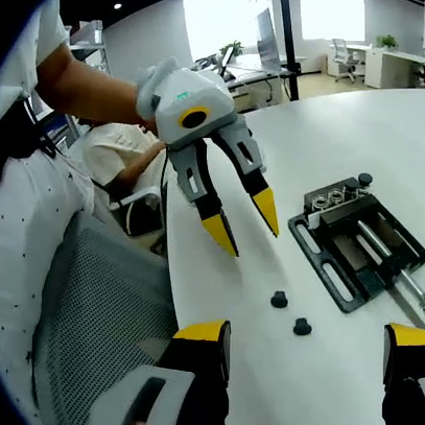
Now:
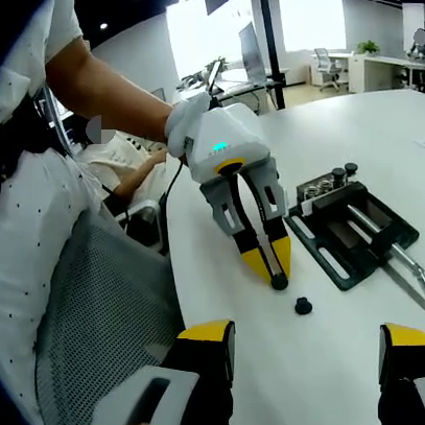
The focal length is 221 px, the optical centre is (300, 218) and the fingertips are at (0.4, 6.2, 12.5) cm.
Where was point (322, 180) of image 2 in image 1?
[332, 190]
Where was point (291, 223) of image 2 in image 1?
[296, 233]
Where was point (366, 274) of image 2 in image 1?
[370, 296]
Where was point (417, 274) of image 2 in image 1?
[423, 304]
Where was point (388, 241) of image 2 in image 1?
[398, 266]
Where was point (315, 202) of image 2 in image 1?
[324, 215]
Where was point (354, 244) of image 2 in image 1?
[361, 266]
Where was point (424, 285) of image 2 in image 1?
out of view
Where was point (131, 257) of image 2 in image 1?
[126, 260]
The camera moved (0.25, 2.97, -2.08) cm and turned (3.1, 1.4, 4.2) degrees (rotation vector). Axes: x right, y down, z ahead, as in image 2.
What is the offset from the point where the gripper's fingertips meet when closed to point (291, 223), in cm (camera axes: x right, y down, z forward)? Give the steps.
In image 1: (296, 233)
Lens distortion: small
Corrected for the turn = (296, 233) rotated by (-3.1, -1.4, -4.2) degrees = (292, 246)
Parallax in y = 246 - 223 = 23 px
Pixels from centre = 246 - 218 = 28 px
Depth = (focal length * move down - pixels from centre * move ahead) / parallax = (221 * 2.97 - 28 * (-2.08)) / 23 = (656.37 - (-58.24)) / 23 = 714.61 / 23 = 31.1 cm
Right of the camera = (x - centre x) * depth / focal length = (291 - 300) * 31.1 / 221 = -1.3 cm
Down from the camera = (y - centre y) * depth / focal length = (223 - 218) * 31.1 / 221 = 0.7 cm
Offset = (right, down, depth) - fingertips = (-1.3, 0.7, 31.1) - (0.4, 6.2, 12.5) = (-1.7, -5.5, 18.6) cm
Would the fingertips close on that exact spot? no
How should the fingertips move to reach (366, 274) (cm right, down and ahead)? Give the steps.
In image 1: (370, 296)
Lens distortion: too large to triangulate
Depth: about 23.9 cm
Right of the camera: about 7.4 cm
Down from the camera: about 6.4 cm
Offset = (right, down, depth) - fingertips = (7.4, 6.4, 23.9) - (0.4, 6.2, 12.5) = (7.0, 0.2, 11.4) cm
Would the fingertips close on that exact spot? no
